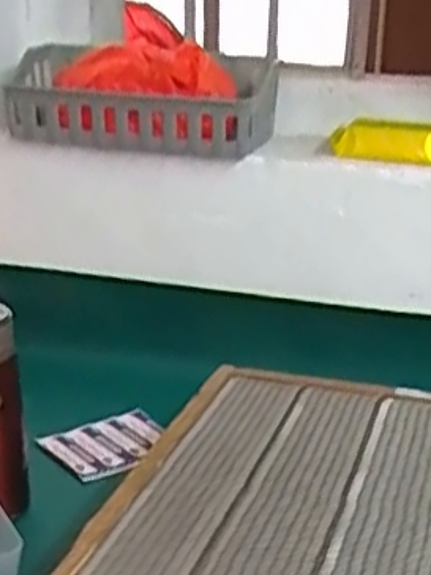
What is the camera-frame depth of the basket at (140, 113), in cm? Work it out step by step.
Edges: (2, 94), (275, 110)
Real size across the line of sight ≈ 26.8 cm
Apparent size = √((275 − 2)² + (110 − 94)²) = 273 px
Focal length ≈ 910 px
Distance = focal length × real size ÷ apparent size = 910 × 26.8 ÷ 273 = 89.3 cm
